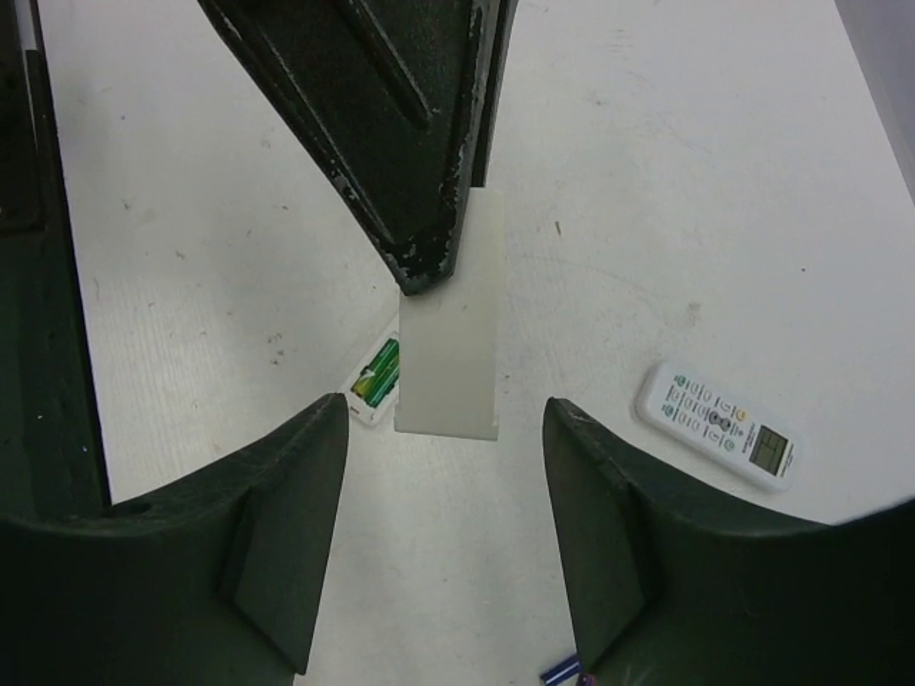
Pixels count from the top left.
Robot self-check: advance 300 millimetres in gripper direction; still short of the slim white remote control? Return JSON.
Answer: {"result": false}
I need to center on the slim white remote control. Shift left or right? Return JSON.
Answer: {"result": "right"}
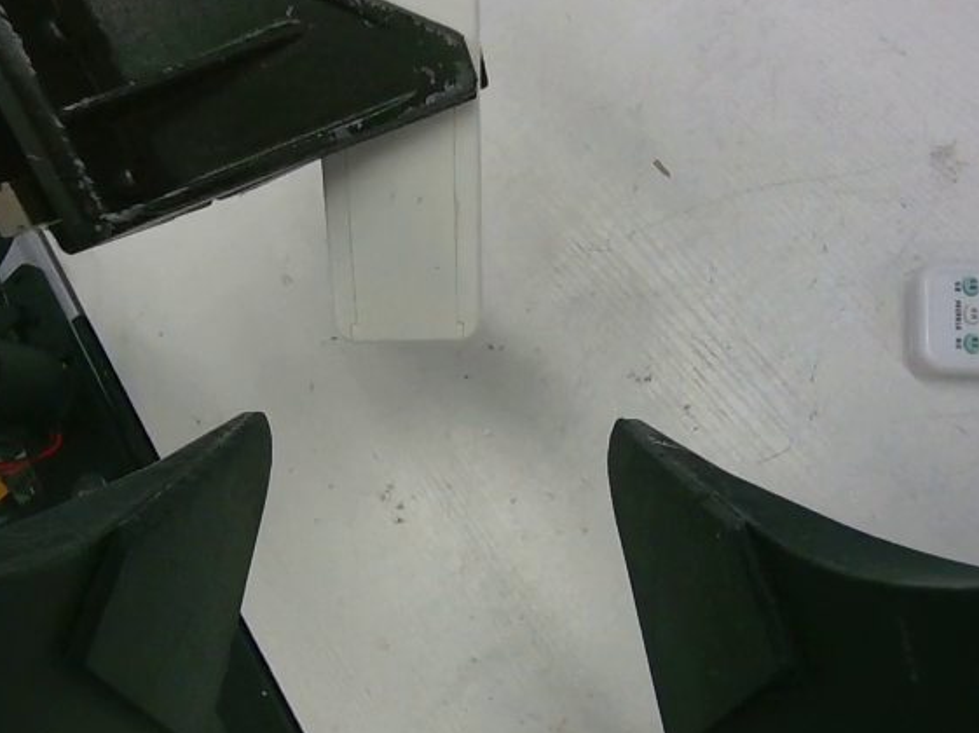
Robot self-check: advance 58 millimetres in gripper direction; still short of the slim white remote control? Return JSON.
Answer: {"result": true}
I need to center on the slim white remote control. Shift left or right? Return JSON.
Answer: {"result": "right"}
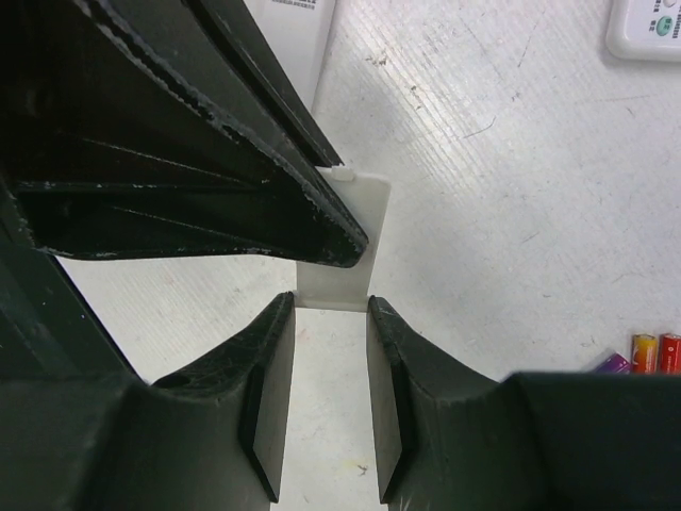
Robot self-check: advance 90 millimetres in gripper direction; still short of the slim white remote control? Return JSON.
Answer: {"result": true}
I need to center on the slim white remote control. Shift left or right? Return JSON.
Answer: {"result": "right"}
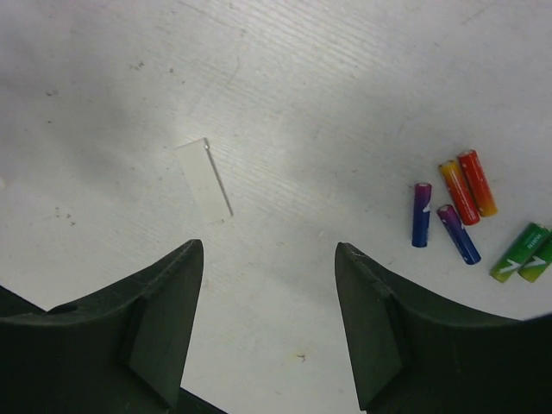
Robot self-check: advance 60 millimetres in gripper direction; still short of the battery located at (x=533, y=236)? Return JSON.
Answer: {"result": false}
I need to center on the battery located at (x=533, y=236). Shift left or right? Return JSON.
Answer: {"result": "right"}
